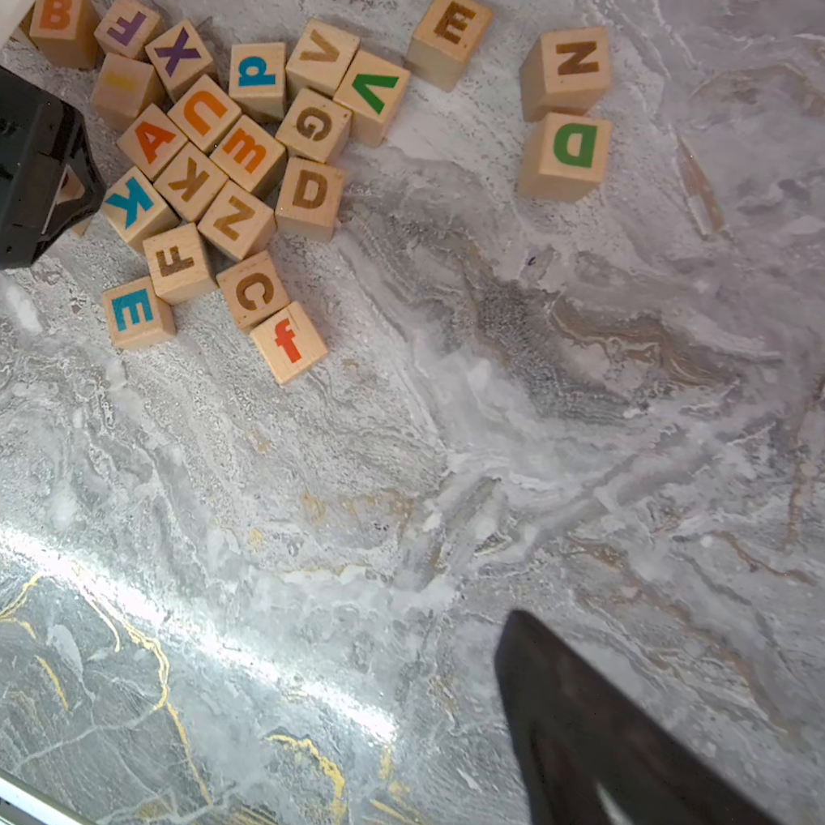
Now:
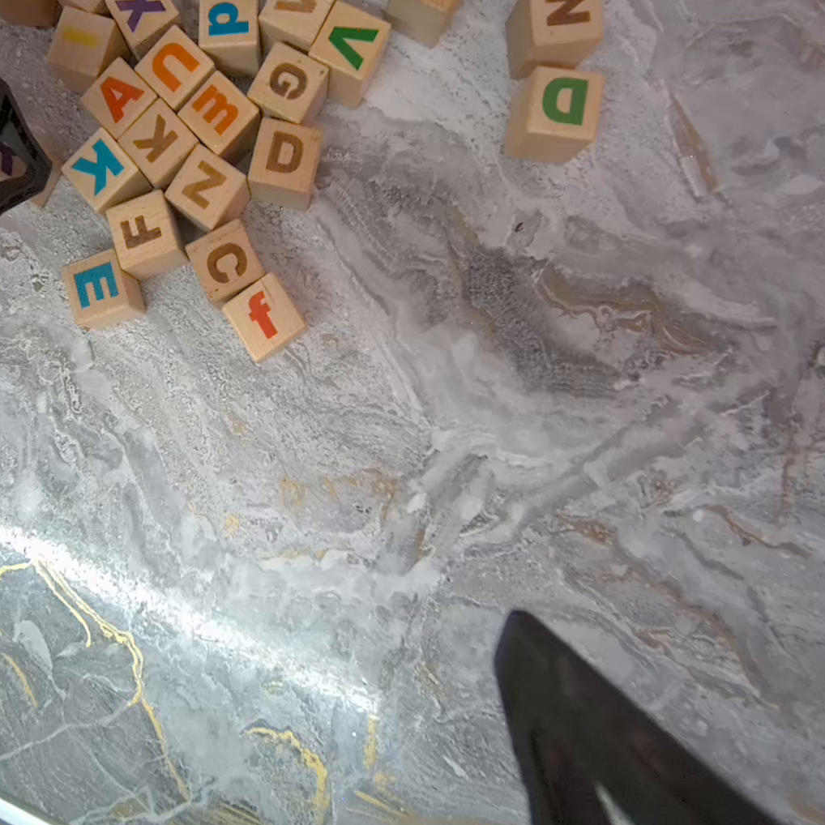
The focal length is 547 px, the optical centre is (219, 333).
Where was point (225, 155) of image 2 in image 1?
[254, 191]
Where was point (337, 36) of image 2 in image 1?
[360, 82]
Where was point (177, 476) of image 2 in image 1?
[203, 491]
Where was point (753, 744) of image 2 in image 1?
[762, 767]
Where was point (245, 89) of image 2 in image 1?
[272, 131]
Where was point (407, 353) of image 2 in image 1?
[424, 379]
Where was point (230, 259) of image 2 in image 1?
[258, 288]
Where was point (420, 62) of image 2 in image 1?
[438, 105]
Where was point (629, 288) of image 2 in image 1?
[638, 321]
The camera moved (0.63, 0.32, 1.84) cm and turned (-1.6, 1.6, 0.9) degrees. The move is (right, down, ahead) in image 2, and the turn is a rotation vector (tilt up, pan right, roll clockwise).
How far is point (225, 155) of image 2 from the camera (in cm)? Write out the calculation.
In image 1: (254, 191)
Lens distortion: small, but non-square pixels can throw off triangulation
Depth by eye: about 27.0 cm
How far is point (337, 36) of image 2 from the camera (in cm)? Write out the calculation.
In image 1: (360, 82)
Lens distortion: small, but non-square pixels can throw off triangulation
Depth by eye: about 26.2 cm
